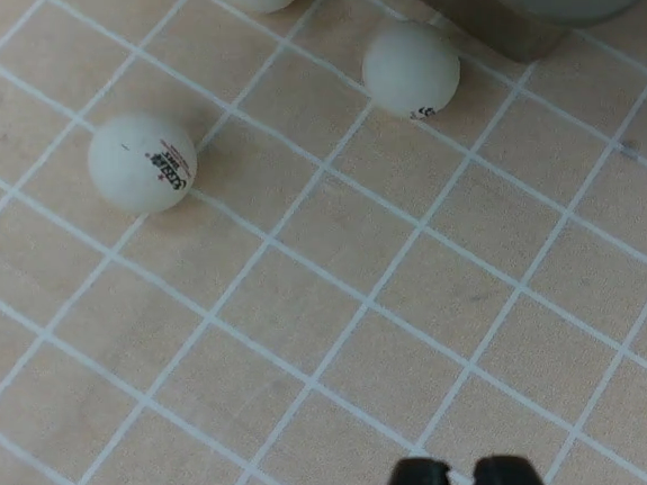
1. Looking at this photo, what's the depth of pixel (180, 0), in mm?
457
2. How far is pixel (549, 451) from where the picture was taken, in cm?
38.1
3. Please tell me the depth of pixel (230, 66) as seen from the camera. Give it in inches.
17.5
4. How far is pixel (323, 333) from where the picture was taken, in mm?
401
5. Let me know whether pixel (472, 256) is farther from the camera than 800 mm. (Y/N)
N.
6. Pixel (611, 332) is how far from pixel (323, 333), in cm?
11.5
